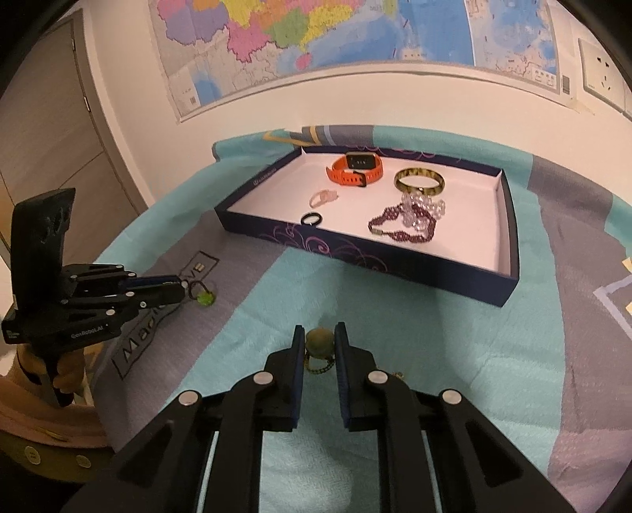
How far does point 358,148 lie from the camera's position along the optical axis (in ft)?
0.99

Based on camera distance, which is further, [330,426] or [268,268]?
[268,268]

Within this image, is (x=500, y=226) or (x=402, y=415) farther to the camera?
(x=500, y=226)

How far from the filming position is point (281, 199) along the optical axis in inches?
11.49

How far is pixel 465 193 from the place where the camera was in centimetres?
23.3

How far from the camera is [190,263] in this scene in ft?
0.81

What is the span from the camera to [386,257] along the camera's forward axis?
169mm

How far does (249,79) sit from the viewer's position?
0.37 m

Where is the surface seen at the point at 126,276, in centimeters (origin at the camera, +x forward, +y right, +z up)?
(17.3, -17.6, -0.3)

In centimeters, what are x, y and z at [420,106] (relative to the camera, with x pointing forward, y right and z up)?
(27.5, 15.5, 24.9)

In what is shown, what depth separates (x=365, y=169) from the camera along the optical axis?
0.30 m

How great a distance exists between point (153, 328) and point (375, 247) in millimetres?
213

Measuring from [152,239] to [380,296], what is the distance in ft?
1.13

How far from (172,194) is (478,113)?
0.59 m

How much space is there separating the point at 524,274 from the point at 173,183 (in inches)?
45.68

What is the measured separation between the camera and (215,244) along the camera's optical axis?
0.857 ft

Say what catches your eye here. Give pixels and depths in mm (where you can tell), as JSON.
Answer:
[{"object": "small silver ring", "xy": [397, 374]}, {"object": "round olive bead pendant", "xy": [320, 342], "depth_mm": 119}]

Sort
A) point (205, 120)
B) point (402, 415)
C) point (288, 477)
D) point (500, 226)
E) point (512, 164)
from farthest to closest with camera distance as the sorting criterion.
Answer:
point (205, 120) > point (512, 164) > point (500, 226) > point (288, 477) > point (402, 415)
